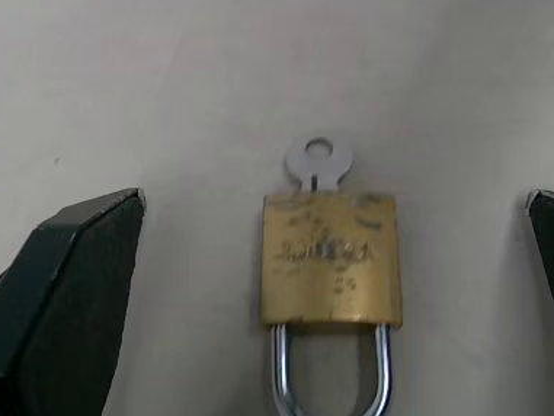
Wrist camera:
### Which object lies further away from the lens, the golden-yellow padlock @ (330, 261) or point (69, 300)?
That would be the golden-yellow padlock @ (330, 261).

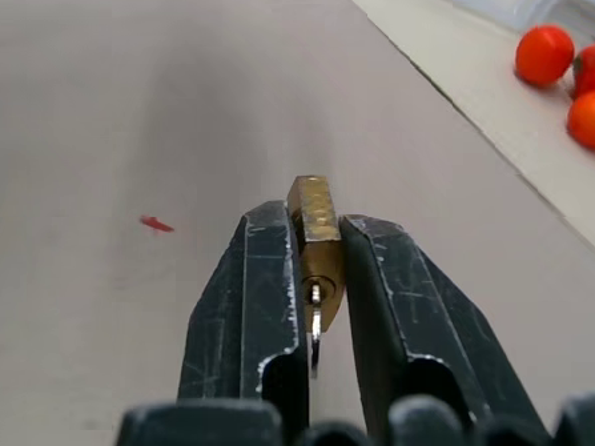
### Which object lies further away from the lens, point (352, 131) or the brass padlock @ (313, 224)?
That would be point (352, 131).

